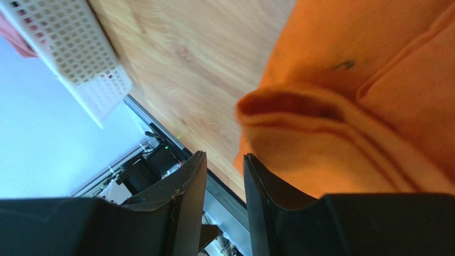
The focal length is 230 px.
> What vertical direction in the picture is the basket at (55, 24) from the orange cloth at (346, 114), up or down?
up
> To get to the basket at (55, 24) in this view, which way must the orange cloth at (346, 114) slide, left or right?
left
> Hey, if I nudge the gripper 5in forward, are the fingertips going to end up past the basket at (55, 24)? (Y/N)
N
